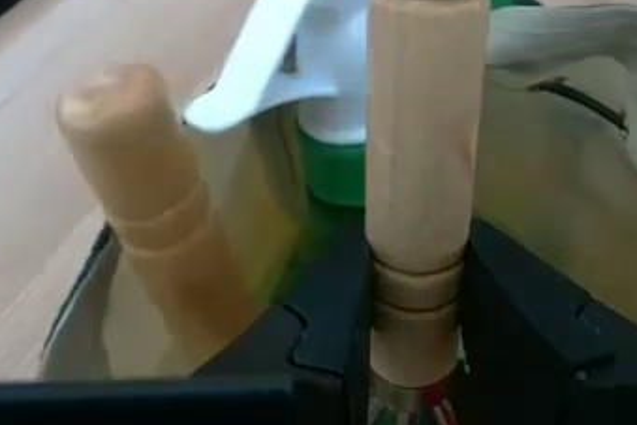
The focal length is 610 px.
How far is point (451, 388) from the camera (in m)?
0.102
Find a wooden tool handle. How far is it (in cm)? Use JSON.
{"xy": [429, 38], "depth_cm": 8.1}
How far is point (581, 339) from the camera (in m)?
0.064
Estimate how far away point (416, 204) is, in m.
0.090
